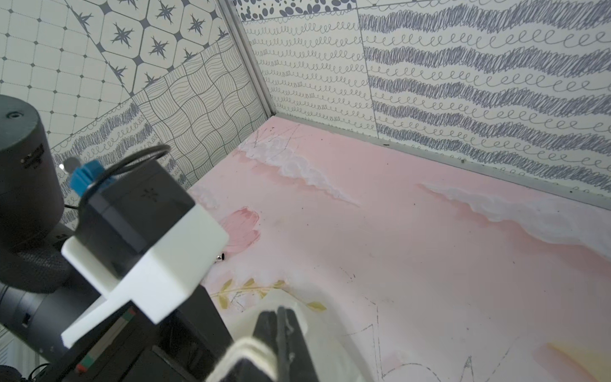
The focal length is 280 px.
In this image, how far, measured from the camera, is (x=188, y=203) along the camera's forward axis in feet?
0.35

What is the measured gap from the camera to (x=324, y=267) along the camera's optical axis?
19.15 inches

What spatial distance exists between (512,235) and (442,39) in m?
0.28

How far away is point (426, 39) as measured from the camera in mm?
456

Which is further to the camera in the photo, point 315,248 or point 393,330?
point 315,248

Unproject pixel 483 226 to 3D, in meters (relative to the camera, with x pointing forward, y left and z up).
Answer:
(0.460, -0.259, -0.046)

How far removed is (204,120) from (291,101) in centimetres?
25.9

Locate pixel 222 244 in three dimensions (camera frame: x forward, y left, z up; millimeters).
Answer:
(109, 33, -19)

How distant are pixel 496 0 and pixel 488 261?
1.041 feet

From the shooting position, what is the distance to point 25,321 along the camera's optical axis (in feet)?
0.47

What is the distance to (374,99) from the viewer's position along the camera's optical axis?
0.61 metres

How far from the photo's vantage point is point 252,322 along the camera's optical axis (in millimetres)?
458

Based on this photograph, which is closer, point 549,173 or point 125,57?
point 549,173

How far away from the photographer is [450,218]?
0.48m

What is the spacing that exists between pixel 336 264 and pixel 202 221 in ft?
1.31

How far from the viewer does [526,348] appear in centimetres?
35.7

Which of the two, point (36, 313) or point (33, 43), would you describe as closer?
point (36, 313)
